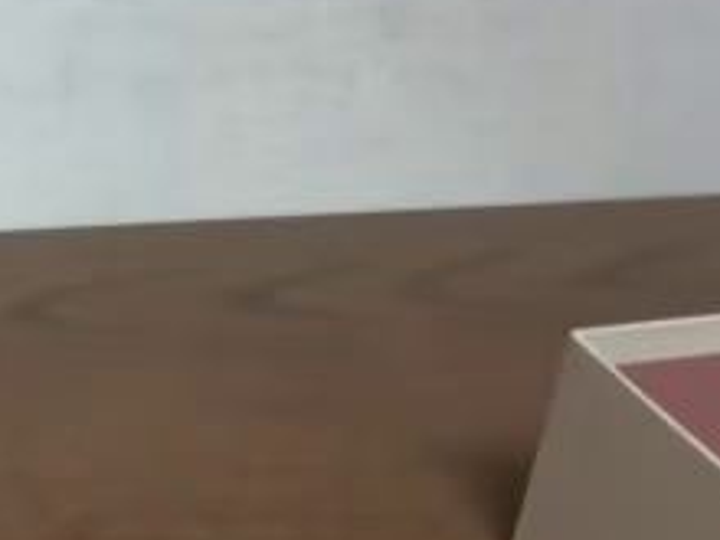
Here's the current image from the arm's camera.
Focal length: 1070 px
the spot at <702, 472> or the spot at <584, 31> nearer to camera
The spot at <702, 472> is closer.
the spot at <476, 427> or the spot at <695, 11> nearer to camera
The spot at <476, 427> is closer.
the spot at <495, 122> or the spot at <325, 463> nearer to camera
The spot at <325, 463> is closer.
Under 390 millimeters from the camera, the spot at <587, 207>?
no
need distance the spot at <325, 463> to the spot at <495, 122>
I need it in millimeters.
Around 300 millimeters, point to point.
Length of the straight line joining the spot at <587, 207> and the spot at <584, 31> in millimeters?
112 millimeters
